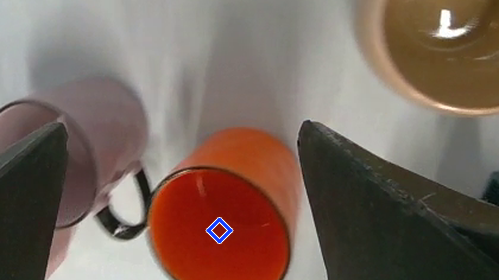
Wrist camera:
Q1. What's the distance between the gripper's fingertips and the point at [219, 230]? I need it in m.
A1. 0.210m.

